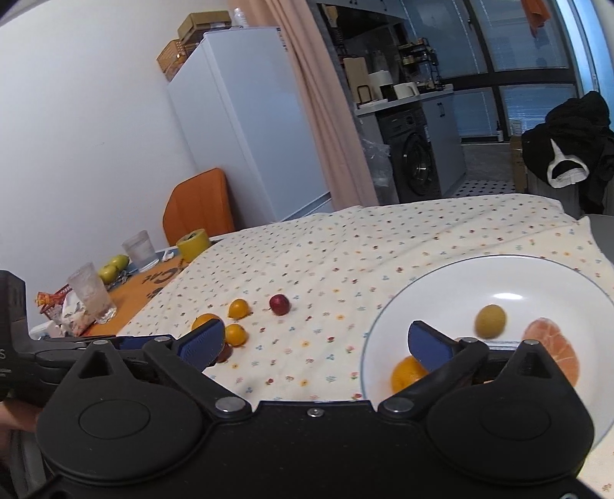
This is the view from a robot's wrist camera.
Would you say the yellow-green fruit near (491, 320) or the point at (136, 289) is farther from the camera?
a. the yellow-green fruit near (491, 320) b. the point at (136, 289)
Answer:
b. the point at (136, 289)
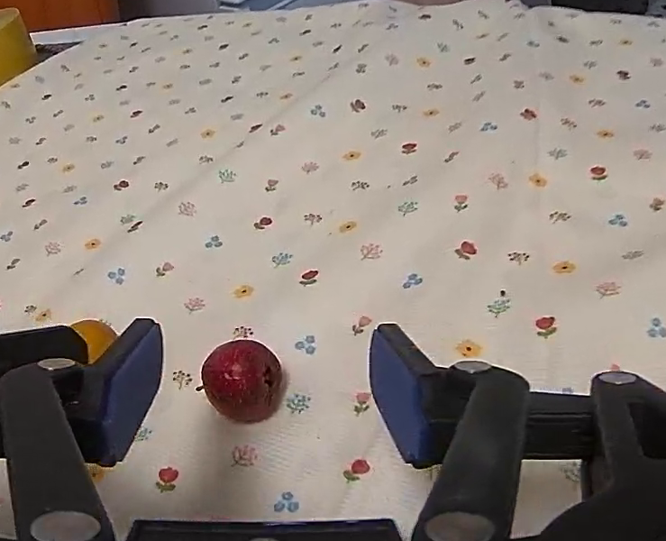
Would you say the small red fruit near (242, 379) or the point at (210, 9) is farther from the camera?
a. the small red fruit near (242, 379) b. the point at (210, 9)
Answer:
b. the point at (210, 9)
